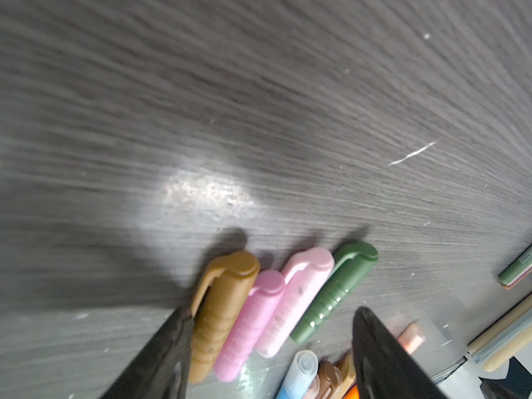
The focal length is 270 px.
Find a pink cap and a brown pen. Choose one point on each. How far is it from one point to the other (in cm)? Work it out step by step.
Pink cap: at (258, 309), depth ~ 10.4 cm
Brown pen: at (231, 271), depth ~ 8.9 cm
Difference across the image ~ 2.1 cm
Depth difference = 10.4 - 8.9 = 1.5 cm
Straight-line distance = sqrt(difference across the image**2 + depth difference**2) = sqrt(2.1**2 + 1.5**2) = 2.6 cm
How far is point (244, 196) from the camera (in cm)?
8.5
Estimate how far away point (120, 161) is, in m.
0.063
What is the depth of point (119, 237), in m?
0.074
